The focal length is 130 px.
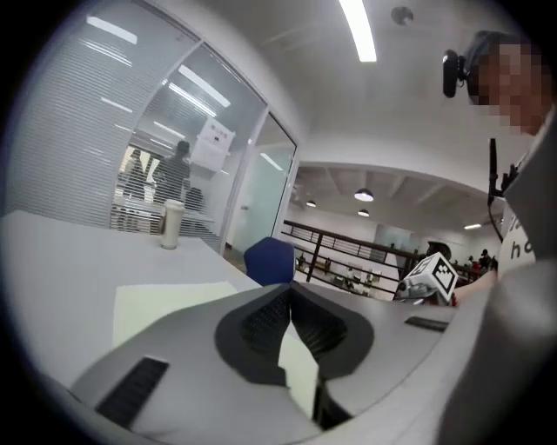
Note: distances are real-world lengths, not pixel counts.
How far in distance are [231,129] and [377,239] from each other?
5228 millimetres

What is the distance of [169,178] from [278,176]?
1454mm

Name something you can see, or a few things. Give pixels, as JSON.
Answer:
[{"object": "green paper", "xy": [164, 303]}]

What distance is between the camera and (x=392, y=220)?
4.125 m

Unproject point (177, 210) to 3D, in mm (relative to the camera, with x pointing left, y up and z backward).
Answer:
(406, 34, -409)

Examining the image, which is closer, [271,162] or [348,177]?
[271,162]

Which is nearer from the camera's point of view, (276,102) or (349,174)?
(276,102)

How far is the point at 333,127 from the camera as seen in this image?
202.6cm

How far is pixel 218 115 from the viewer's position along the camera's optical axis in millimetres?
947

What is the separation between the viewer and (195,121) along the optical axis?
2.671ft

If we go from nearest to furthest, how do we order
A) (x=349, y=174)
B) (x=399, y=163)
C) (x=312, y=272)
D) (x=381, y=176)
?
(x=399, y=163) → (x=312, y=272) → (x=381, y=176) → (x=349, y=174)

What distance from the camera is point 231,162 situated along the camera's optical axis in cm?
123.2

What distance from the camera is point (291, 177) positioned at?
2175 mm

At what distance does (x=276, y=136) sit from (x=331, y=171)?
137.15 inches

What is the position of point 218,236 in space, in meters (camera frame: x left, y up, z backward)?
(0.732, -0.186, -1.321)

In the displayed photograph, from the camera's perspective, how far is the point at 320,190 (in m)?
5.831

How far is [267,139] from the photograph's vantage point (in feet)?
5.238

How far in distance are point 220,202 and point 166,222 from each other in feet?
3.012
